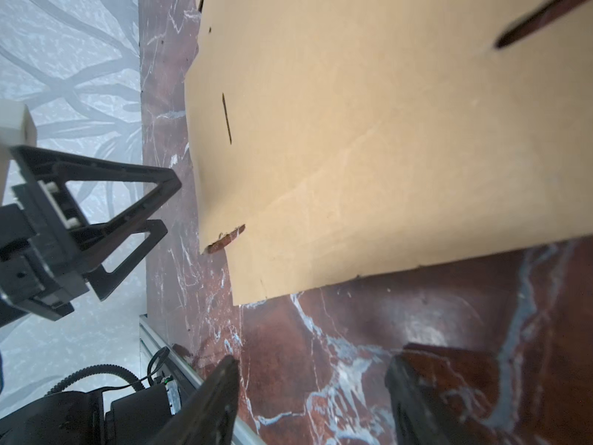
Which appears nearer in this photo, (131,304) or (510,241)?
(510,241)

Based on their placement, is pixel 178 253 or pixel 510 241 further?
pixel 178 253

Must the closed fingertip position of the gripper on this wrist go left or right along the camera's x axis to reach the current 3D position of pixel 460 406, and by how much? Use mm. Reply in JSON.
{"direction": "right", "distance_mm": 46}

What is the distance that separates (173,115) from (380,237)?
13.25 inches

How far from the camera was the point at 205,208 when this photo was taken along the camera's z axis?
0.249 metres

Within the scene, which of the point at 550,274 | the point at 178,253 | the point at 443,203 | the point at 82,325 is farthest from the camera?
the point at 82,325

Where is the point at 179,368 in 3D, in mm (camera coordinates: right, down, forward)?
(-141, 166, 313)

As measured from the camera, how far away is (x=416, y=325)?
8.8 cm

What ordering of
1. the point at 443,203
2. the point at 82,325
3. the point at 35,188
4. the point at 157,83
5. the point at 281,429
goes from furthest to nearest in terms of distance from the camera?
1. the point at 82,325
2. the point at 157,83
3. the point at 281,429
4. the point at 35,188
5. the point at 443,203

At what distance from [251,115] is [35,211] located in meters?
0.123

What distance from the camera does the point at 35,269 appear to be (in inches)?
5.31

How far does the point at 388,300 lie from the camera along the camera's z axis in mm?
96

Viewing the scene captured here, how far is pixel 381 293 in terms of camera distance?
9.8 cm

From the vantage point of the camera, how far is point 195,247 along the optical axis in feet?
0.903

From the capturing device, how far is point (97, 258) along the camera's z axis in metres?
0.142

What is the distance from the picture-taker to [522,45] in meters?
0.062

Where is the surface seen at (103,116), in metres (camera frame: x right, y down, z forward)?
(-0.404, -0.207, 0.554)

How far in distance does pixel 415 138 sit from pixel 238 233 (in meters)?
0.147

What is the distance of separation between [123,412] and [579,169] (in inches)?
15.07

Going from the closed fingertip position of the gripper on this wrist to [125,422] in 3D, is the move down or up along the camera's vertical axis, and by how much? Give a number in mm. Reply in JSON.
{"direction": "down", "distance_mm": 139}

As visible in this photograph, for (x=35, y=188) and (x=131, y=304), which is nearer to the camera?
(x=35, y=188)

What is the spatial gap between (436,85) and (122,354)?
0.687 m

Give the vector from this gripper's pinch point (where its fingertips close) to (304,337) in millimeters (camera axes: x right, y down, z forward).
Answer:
(-2, 7, 42)

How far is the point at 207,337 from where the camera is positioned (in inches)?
9.88

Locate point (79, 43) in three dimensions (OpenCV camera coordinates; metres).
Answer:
(-0.441, -0.341, 0.540)

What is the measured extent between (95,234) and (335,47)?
151mm

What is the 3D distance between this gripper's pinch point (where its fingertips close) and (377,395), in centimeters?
3.2
